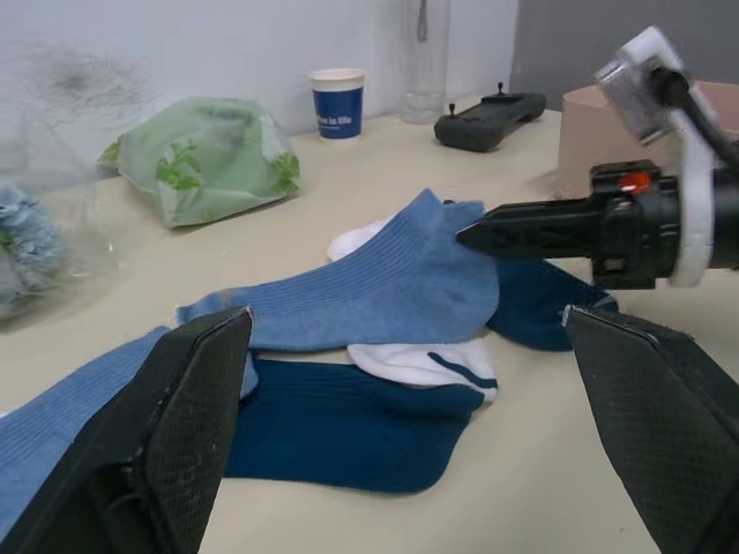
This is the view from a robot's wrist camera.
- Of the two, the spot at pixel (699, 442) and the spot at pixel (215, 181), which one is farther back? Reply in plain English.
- The spot at pixel (215, 181), it's more distant.
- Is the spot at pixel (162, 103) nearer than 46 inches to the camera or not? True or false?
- true
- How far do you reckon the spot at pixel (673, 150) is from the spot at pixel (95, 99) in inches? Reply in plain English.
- Straight line: 23 inches.
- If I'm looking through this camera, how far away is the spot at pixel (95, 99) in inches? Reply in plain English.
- Its depth is about 21 inches.
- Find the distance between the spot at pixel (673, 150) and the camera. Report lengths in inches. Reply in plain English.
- About 9 inches from the camera.
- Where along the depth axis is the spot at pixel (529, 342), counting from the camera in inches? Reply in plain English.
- Approximately 11 inches.
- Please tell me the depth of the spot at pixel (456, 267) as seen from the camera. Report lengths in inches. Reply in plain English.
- Roughly 11 inches from the viewpoint.
